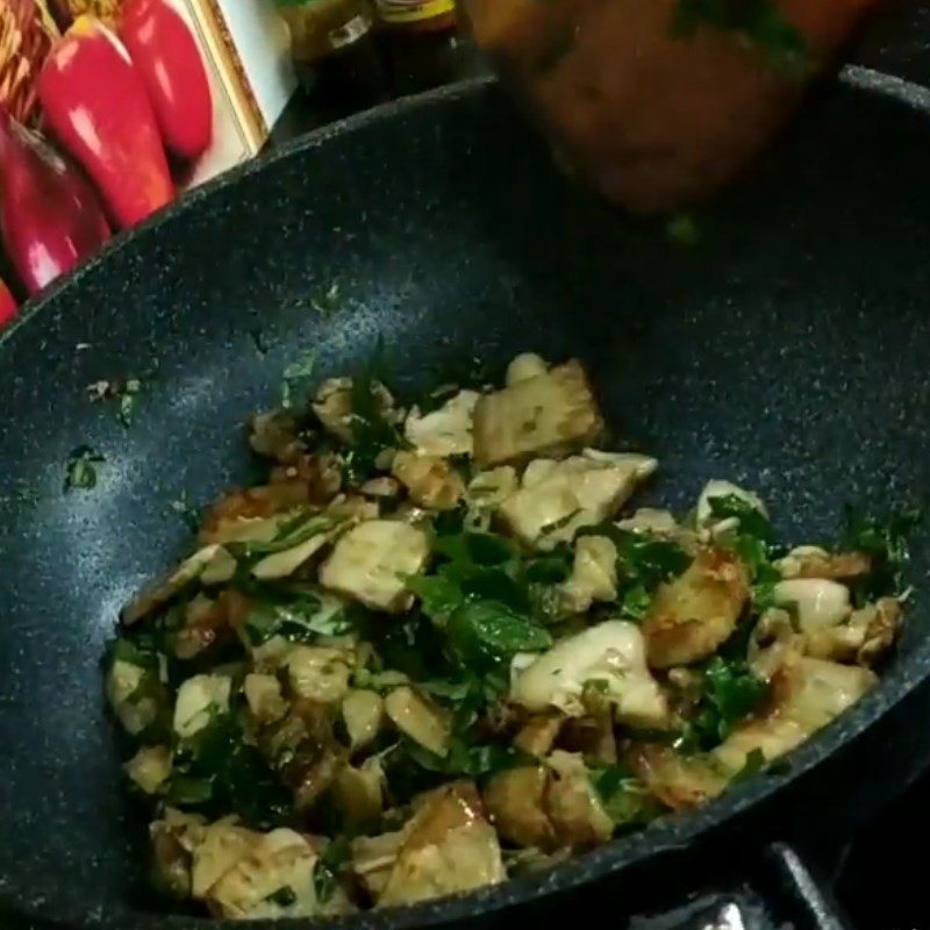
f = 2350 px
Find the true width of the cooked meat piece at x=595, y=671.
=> 2.2 cm or so.
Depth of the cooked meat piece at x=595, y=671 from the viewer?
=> Looks like 56.8 cm.
